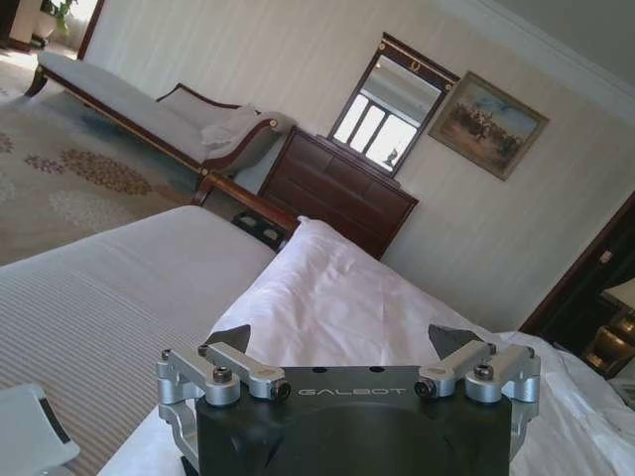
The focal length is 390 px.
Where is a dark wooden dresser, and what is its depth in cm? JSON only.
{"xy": [314, 180], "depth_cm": 316.6}
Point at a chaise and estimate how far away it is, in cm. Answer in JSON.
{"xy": [171, 123], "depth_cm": 310.6}
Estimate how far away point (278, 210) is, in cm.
175.1
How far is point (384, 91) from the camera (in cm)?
336.4
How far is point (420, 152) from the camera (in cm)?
348.7
